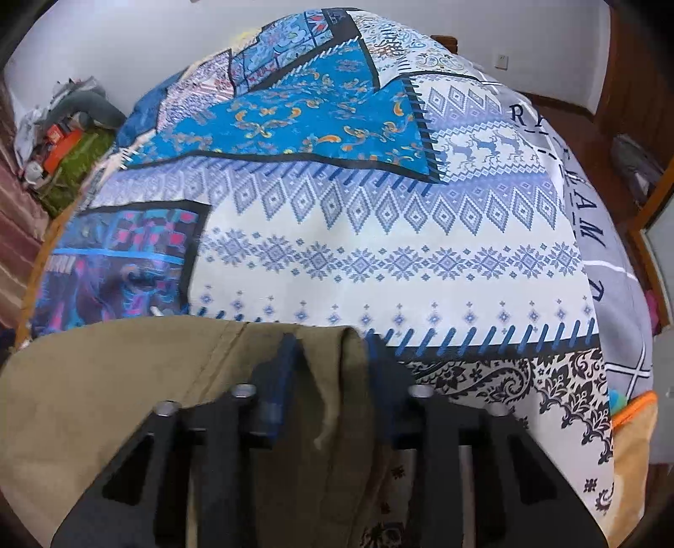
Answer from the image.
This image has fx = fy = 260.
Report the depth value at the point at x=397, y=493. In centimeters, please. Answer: The camera's distance to the point at x=397, y=493 comes out to 8.8 centimeters.
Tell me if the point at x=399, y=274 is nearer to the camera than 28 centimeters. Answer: Yes.
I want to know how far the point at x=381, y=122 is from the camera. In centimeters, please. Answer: Measured from the camera, the point at x=381, y=122 is 18.0 centimeters away.
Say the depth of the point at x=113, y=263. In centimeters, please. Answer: From the viewpoint of this photo, the point at x=113, y=263 is 11.9 centimeters away.
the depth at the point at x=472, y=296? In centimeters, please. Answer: The distance between the lens and the point at x=472, y=296 is 11.8 centimeters.
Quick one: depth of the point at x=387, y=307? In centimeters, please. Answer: The point at x=387, y=307 is at a depth of 13.0 centimeters.
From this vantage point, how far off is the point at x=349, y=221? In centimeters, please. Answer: The range from the camera to the point at x=349, y=221 is 14.9 centimeters.
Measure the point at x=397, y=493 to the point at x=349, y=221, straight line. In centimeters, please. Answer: The distance of the point at x=397, y=493 from the point at x=349, y=221 is about 14.8 centimeters.
